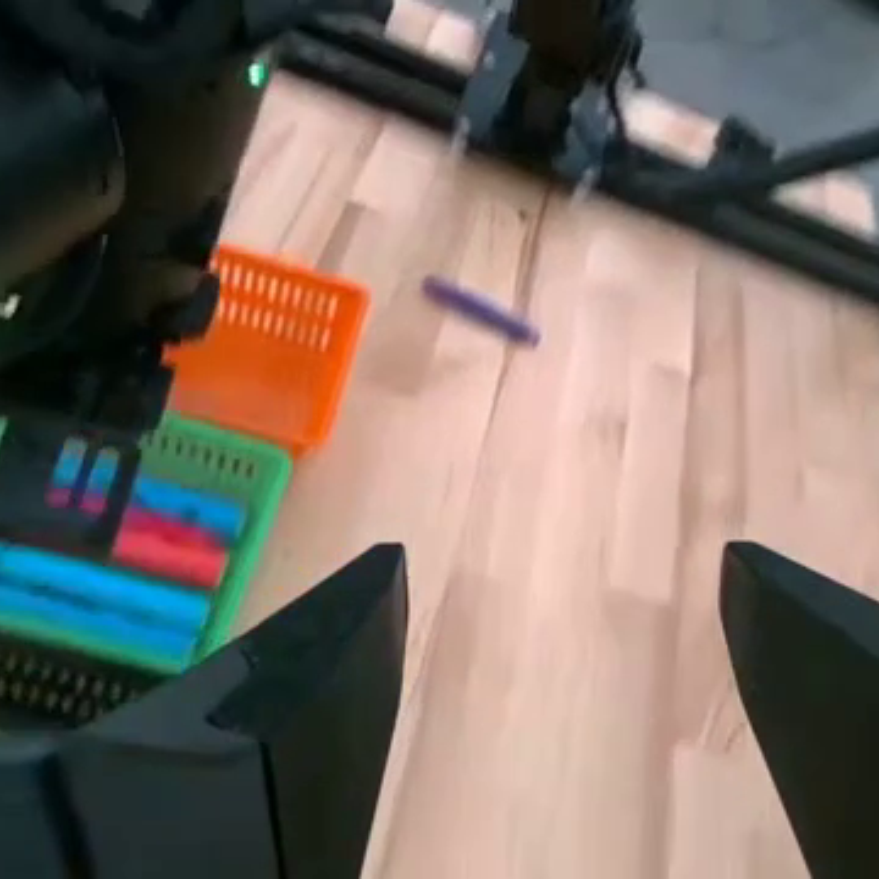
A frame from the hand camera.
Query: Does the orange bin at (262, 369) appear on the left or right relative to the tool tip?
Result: Horizontally, the orange bin at (262, 369) is offset from the gripper to the left.
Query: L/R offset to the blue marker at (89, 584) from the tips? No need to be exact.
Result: The lateral move that lines the hand up with the blue marker at (89, 584) is 20 cm left.
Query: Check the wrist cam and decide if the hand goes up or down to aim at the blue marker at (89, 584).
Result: Pointing the TCP at the blue marker at (89, 584) means moving it in the image down.
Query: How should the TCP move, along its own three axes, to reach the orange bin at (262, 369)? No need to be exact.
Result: In the gripper's frame, the offset from the fingertips to the orange bin at (262, 369) is 15 cm left, 6 cm down and 36 cm forward.
